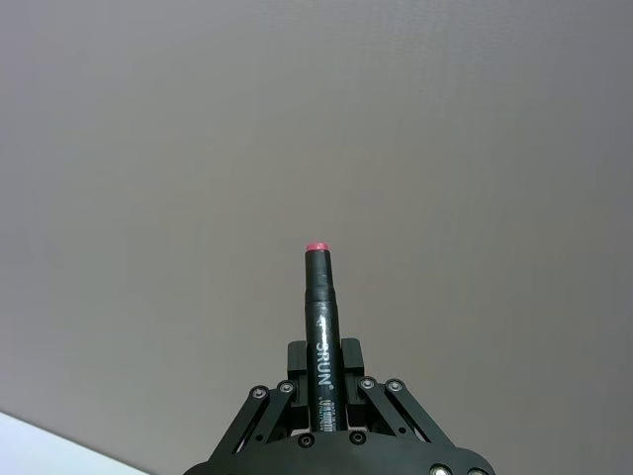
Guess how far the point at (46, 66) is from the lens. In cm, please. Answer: 30.6 centimetres.
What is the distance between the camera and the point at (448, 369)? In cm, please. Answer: 25.4 centimetres.
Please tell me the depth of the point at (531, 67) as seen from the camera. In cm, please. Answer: 20.8 centimetres.
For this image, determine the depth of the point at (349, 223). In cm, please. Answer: 25.6 centimetres.
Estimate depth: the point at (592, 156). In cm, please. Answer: 20.7 centimetres.
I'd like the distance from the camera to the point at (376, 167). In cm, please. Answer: 24.4 centimetres.
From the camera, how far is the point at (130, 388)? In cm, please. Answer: 34.1 centimetres.
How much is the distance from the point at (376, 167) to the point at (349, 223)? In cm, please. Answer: 4.0 centimetres.
